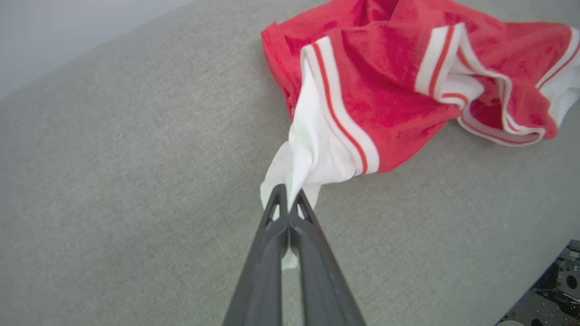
| measured depth of the point at (63,143) | 21 centimetres |
| the point at (488,191) z-depth | 21 centimetres |
| the point at (70,224) range from camera | 19 centimetres |
| camera depth of the point at (152,32) | 26 centimetres |
| the point at (417,103) depth estimate | 19 centimetres |
| depth of the point at (98,143) | 21 centimetres |
